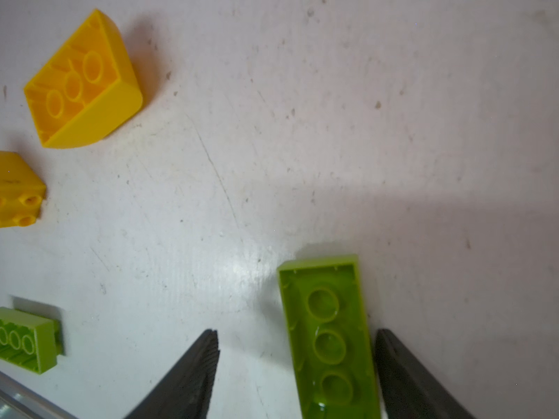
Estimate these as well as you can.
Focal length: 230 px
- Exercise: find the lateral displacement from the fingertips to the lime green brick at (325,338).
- right: 14 millimetres
